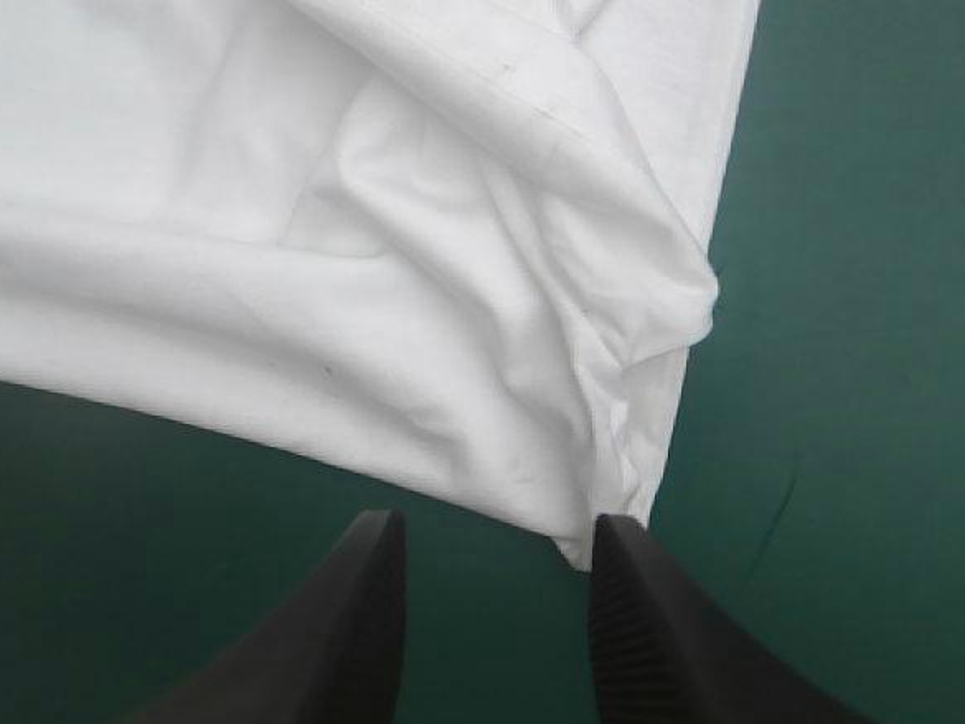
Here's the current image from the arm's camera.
Which side of the T-shirt located at x=373, y=246 is the teal-green cover located at x=861, y=330 on in the image, left or right?
right
Moving forward 8 centimeters, would the gripper's fingertips stop short of the teal-green cover located at x=861, y=330? Yes or no?
Yes
